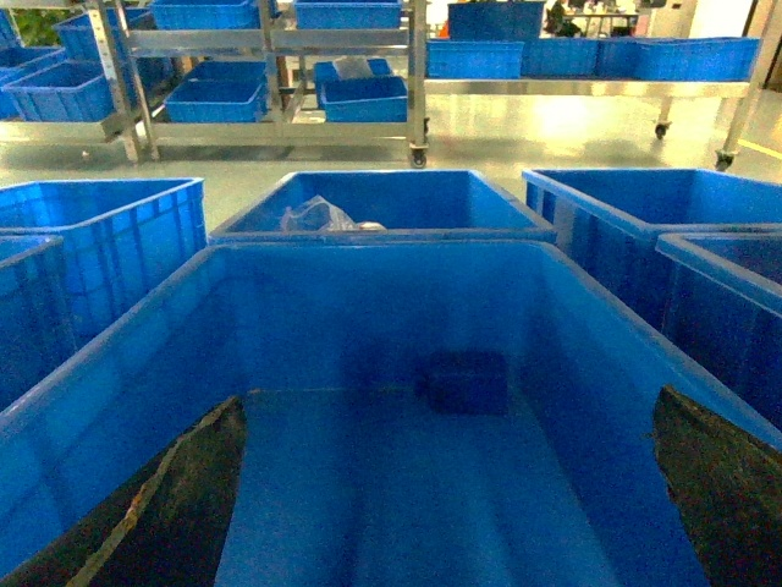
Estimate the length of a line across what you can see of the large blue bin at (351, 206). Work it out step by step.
Real size ≈ 33.9 cm
Endpoints: (251, 206), (524, 206)
Size in pixels = 524 − 251 = 273 px
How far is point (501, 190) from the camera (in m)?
0.697
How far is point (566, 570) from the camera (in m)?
0.315
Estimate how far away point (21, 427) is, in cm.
20.4
